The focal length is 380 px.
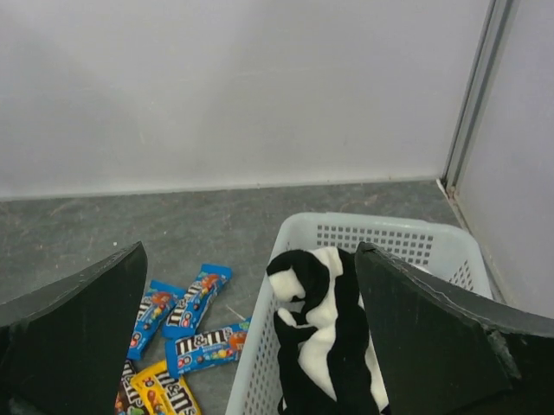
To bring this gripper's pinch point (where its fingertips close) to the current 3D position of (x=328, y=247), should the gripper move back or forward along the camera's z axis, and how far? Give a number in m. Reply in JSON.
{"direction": "forward", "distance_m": 0.387}

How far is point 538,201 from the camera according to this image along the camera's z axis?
1.721ft

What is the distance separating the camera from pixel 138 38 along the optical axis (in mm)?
625

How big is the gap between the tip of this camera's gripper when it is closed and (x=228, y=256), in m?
0.517

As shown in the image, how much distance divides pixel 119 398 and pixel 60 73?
0.571 meters

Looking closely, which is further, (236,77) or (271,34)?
(236,77)

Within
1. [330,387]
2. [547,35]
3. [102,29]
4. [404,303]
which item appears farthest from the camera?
[102,29]

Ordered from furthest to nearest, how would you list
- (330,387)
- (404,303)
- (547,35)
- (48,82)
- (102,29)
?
(48,82), (102,29), (547,35), (330,387), (404,303)

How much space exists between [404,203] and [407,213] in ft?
0.092

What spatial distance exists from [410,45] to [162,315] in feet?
1.924

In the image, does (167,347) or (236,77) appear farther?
(236,77)

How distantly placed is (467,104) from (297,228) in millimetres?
392

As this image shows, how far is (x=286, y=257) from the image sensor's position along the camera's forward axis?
0.486 metres

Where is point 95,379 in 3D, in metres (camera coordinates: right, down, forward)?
(-0.049, 0.047, 0.098)

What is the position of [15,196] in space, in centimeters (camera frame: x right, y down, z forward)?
(-62.3, -2.6, 84.6)

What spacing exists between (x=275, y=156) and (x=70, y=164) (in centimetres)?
45.6

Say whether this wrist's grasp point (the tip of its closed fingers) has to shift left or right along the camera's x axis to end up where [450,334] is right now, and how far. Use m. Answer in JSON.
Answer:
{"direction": "right", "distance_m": 0.048}

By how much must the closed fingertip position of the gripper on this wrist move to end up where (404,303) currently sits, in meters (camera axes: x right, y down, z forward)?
(0.046, 0.009, -0.045)

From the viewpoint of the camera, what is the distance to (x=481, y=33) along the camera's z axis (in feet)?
1.999

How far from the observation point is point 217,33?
2.030 feet

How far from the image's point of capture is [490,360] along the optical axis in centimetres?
6.8

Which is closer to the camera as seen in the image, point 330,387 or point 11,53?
point 330,387

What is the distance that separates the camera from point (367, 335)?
0.422m

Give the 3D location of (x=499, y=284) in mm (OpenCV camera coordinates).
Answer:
(361, 125, 627)

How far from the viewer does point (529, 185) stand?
1.782 ft

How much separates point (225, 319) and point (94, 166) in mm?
481

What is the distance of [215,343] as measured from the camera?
1.655 ft
